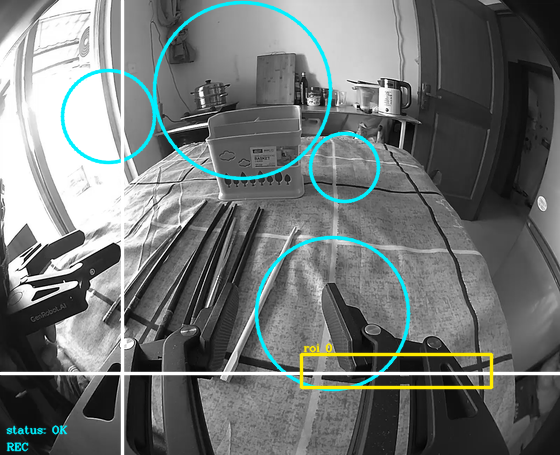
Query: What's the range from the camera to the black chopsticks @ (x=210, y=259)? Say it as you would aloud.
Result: Twenty-five centimetres.
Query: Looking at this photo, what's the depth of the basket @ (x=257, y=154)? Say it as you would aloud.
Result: Thirty-one centimetres.
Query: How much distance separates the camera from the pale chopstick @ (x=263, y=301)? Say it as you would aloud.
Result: Twenty centimetres.
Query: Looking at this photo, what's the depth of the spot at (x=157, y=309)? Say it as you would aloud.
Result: Twenty centimetres.
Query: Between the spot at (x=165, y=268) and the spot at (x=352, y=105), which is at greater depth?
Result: The spot at (x=352, y=105).
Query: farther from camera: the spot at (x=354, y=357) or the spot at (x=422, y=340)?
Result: The spot at (x=422, y=340).
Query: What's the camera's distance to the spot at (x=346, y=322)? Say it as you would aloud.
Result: Eight centimetres.
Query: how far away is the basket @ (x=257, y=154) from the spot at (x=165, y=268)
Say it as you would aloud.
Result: Twenty-one centimetres.
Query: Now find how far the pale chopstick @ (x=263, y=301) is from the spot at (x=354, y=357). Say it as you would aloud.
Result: Fourteen centimetres.
